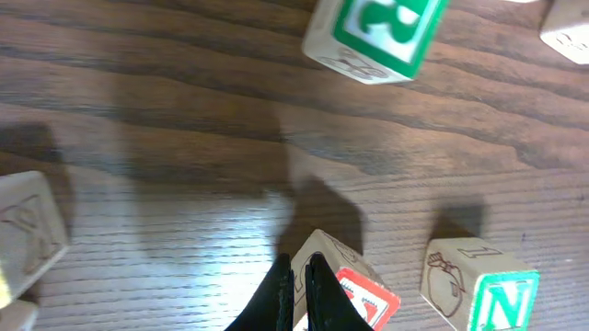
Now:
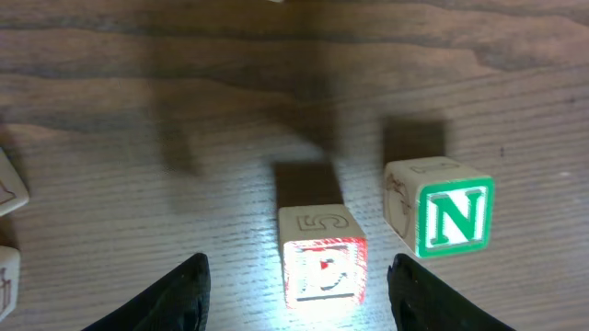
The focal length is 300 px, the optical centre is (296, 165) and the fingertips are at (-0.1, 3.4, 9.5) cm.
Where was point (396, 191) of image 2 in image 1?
[444, 271]
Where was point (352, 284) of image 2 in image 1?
out of view
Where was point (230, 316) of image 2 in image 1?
out of view
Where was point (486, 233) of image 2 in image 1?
[525, 322]
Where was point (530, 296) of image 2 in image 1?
out of view
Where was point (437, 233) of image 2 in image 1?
[487, 320]
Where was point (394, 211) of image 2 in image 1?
[438, 288]
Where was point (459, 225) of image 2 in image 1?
[506, 314]
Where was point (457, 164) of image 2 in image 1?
[498, 250]
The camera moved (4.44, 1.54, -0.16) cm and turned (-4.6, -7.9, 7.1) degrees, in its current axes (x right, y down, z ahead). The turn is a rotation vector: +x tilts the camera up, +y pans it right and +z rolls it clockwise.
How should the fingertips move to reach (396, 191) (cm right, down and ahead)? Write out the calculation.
In image 1: (444, 271)
Lens distortion: small
Without the rotation = (444, 271) rotated by (4.6, 7.9, -7.1) degrees = (507, 230)
Disparity in x = 507 − 396 = 111 px
Pixels from centre = 507 − 296 = 211 px
Depth = (focal length × move right − pixels from centre × move ahead) / disparity = (300 × 4.44 − 211 × (-0.16)) / 111 = (1332 − (-33.76)) / 111 = 1365.76 / 111 = 12.3 cm
Right of the camera = (x − centre x) × depth / focal length = (396 − 296) × 12.3 / 300 = 4.1 cm
Down from the camera = (y − centre y) × depth / focal length = (191 − 165) × 12.3 / 300 = 1.1 cm
Offset = (right, down, depth) − fingertips = (4.1, 1.1, 12.3) − (-0.1, 3.4, 9.5) = (4.2, -2.3, 2.8) cm
Between the fingers? no
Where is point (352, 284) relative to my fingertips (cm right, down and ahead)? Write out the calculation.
In image 1: out of view, so can't triangulate
Depth by eye ≈ 10.5 cm
Right of the camera = (x − centre x) × depth / focal length = (352 − 296) × 10.5 / 300 = 2.0 cm
Down from the camera = (y − centre y) × depth / focal length = (284 − 165) × 10.5 / 300 = 4.2 cm
Offset = (right, down, depth) − fingertips = (2.0, 4.2, 10.5) − (-0.1, 3.4, 9.5) = (2.1, 0.8, 1.0) cm
Between the fingers? maybe
